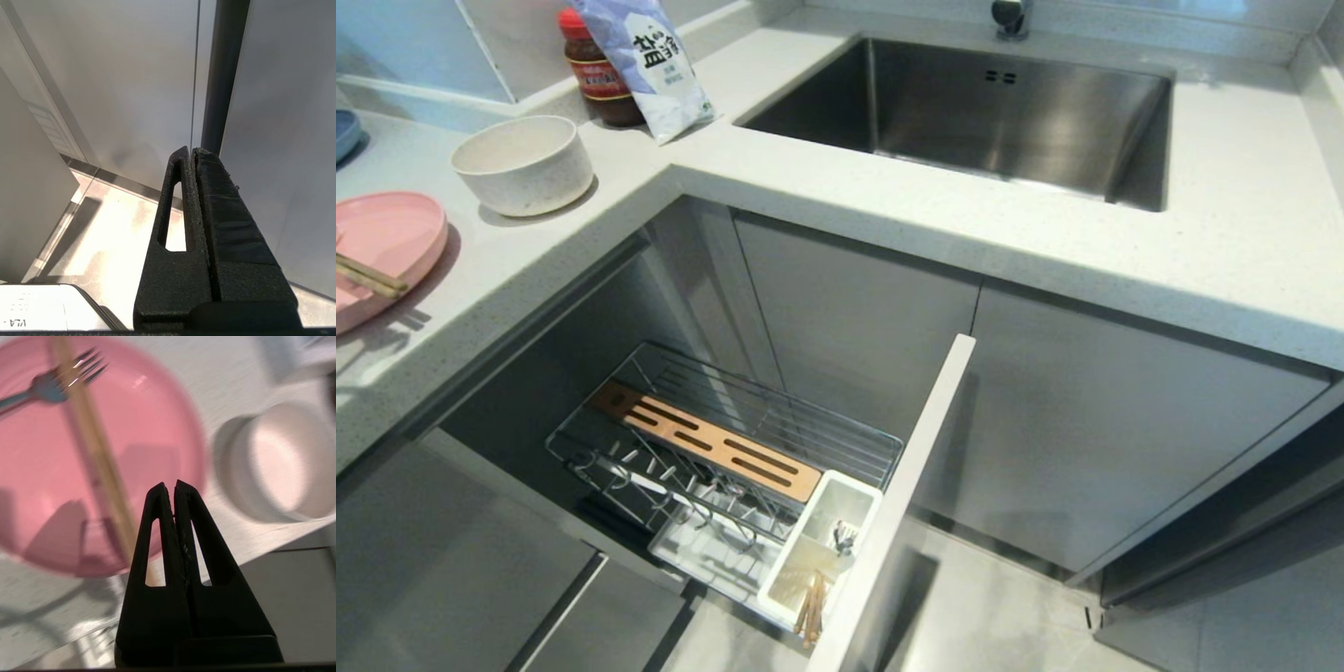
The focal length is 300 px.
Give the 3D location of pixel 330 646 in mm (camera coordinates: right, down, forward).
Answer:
(243, 214, 462)

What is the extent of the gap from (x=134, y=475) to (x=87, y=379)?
0.326 feet

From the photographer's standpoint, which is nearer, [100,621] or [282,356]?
[100,621]

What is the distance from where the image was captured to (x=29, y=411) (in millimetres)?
254

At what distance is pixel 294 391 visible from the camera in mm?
376

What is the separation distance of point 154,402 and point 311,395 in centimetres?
21.0

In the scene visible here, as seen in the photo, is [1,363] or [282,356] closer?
[1,363]

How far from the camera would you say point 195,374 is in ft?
1.122

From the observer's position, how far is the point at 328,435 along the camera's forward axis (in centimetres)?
30.8

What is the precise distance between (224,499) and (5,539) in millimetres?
205

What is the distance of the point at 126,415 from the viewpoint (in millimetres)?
287

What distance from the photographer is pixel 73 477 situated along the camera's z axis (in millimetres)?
255

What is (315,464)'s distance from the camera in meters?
0.317

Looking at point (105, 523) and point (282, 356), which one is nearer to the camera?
point (105, 523)

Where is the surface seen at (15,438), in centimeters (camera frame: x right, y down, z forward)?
(-12.7, -5.4, 24.4)

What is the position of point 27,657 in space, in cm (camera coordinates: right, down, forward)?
(-10.5, 11.4, 21.6)

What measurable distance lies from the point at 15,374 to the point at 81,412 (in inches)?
2.49

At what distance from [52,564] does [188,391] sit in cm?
22.8

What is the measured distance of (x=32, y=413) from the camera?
0.254 m

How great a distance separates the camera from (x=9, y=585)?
0.223 m

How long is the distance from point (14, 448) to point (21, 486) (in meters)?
0.034
